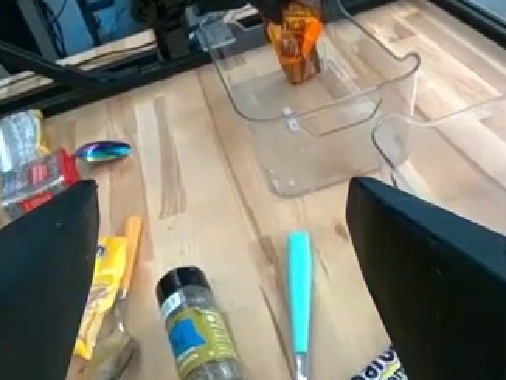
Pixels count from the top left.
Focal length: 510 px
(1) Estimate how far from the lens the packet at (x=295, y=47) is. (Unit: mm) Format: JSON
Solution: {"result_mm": 621}
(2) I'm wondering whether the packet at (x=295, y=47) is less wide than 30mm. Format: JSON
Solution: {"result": false}
